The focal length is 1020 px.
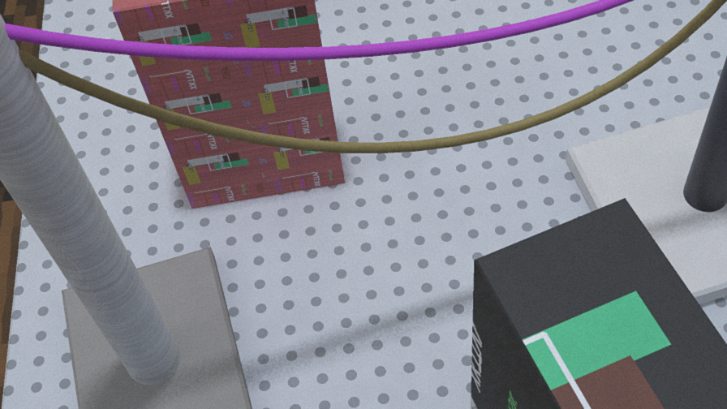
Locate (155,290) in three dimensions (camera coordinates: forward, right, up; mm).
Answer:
(562, -115, -47)

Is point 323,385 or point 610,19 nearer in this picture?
point 323,385

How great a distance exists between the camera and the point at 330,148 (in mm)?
432

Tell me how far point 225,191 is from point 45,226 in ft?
0.66

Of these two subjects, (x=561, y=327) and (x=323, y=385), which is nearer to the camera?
(x=561, y=327)

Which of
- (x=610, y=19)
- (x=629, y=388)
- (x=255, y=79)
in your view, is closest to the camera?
(x=629, y=388)

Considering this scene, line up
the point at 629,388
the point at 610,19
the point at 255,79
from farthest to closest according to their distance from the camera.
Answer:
1. the point at 610,19
2. the point at 255,79
3. the point at 629,388

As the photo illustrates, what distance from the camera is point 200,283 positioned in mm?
562

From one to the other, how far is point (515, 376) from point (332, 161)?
0.23 metres

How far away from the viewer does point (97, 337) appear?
54.8cm

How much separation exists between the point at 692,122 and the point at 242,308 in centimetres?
28.3

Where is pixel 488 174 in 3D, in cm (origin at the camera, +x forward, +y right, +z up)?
(60.4, 7.5, 1.8)

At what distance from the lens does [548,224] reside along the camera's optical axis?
0.58 meters

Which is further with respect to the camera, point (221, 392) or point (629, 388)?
point (221, 392)

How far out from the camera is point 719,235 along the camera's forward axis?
552mm

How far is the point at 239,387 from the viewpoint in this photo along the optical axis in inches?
20.70

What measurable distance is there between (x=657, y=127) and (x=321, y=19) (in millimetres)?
234

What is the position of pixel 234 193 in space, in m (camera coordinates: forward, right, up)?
(0.601, -0.076, 0.006)

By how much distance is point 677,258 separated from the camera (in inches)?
21.53

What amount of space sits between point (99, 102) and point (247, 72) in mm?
183

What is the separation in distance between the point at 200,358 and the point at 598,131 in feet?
0.90

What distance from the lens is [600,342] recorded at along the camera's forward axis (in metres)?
0.36

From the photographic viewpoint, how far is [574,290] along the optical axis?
36.8cm
